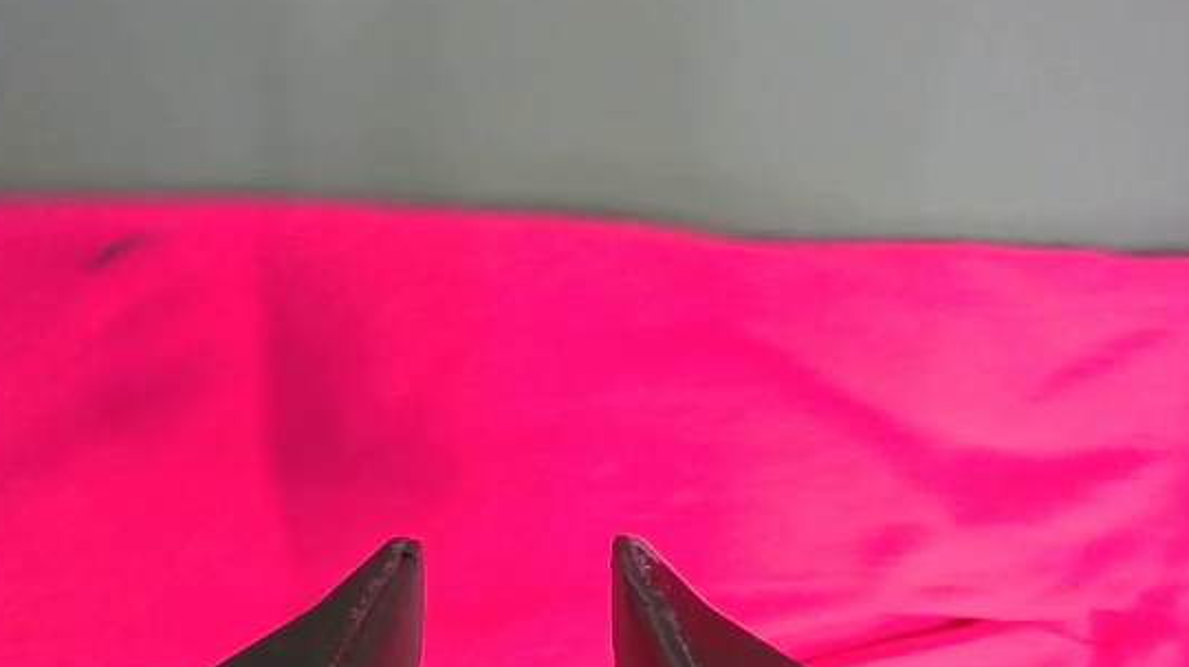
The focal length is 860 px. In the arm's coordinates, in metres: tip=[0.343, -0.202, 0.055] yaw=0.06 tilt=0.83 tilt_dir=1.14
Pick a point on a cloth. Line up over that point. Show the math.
Cloth: pixel (104, 434)
Where the gripper would land: (441, 515)
Error right in the image: about -0.063 m
Error up in the image: about 0.022 m
Image right, in the arm's axes = (cos(yaw), sin(yaw)) = (cos(0.06), sin(0.06)) = (0.998, 0.060)
Image up, in the arm's axes = (-sin(yaw), cos(yaw)) = (-0.060, 0.998)
Move = error right * image right + error up * image up = -0.063 * (0.998, 0.060) + 0.022 * (-0.060, 0.998) = (-0.064, 0.018) m
Goal = tip + move = (0.343, -0.202) + (-0.064, 0.018) = (0.279, -0.184) m
Length of the move = sqrt((-0.064)^2 + 0.018^2) = 0.066 m
Lined up before moving (within 0.02 m)? 0.066 >= 0.02, so no
